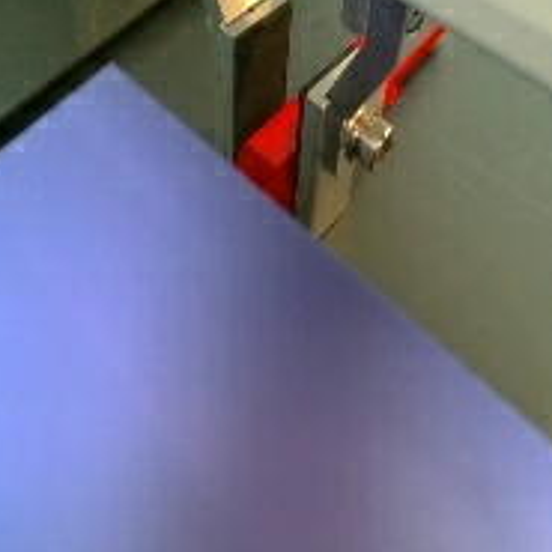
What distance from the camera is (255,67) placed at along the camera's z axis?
13.8 cm

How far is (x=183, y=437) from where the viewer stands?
0.060 meters

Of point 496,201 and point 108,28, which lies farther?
point 108,28

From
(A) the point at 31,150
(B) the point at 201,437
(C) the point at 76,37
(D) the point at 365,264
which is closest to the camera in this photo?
(B) the point at 201,437

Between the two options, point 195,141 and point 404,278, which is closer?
point 195,141

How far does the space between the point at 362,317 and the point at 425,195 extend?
0.094 m

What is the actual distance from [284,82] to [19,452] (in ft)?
0.385

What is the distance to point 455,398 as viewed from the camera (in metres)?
0.063

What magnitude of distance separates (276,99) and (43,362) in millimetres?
106

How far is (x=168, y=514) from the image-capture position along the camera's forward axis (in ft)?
0.184

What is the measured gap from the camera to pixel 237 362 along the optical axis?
65 mm

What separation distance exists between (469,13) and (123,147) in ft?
0.190

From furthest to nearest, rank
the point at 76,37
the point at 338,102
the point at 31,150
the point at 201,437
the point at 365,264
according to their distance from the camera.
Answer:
the point at 76,37 > the point at 365,264 > the point at 338,102 > the point at 31,150 > the point at 201,437

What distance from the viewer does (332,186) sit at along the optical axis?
0.453 ft

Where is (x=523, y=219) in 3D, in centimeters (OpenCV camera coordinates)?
(7.7, -1.3, 14.9)

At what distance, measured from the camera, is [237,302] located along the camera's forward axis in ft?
0.228

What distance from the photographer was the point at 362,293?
2.77 inches

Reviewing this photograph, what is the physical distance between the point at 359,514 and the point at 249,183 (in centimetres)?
4.3

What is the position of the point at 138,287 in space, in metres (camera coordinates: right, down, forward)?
(-0.021, 0.001, 0.070)

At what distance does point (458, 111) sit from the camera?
0.562ft

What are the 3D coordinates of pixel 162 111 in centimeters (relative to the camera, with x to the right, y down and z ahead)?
(-2.2, -2.3, 8.8)

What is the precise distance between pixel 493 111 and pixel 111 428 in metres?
0.161

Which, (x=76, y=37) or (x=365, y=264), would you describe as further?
(x=76, y=37)
